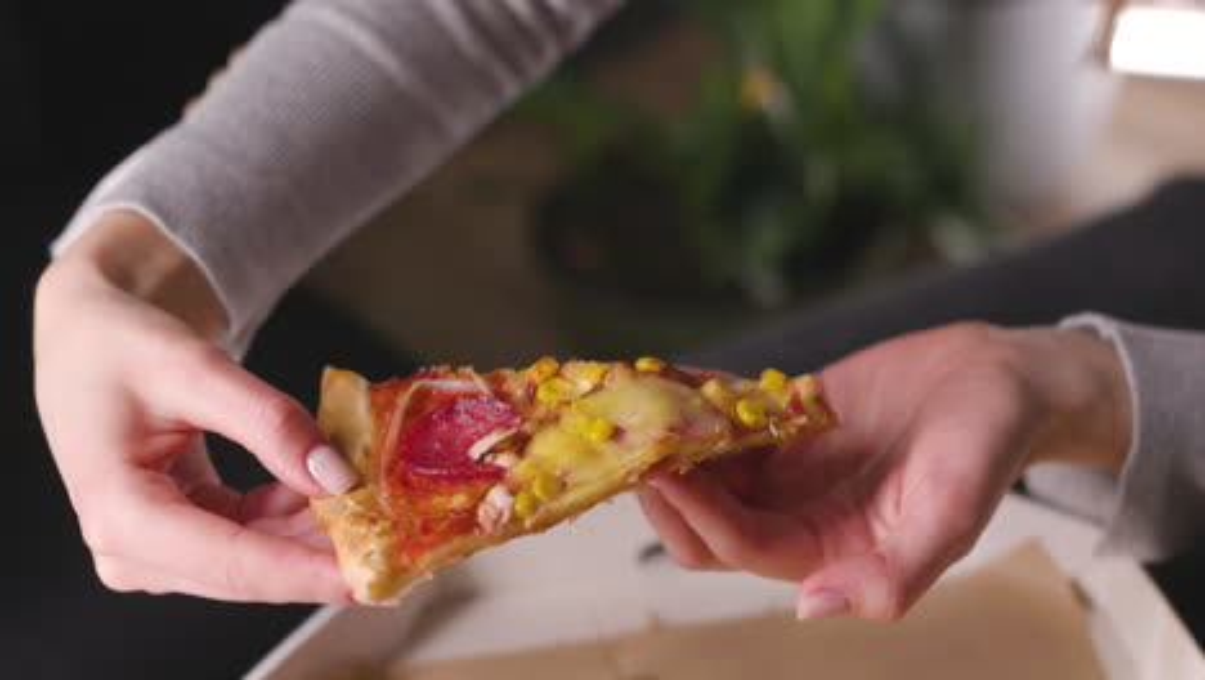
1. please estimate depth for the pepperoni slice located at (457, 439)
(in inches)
20.4 in
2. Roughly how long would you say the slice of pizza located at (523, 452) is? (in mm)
156 mm
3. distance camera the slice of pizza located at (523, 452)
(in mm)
514 mm
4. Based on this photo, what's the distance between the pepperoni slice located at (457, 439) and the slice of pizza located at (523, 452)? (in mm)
21 mm
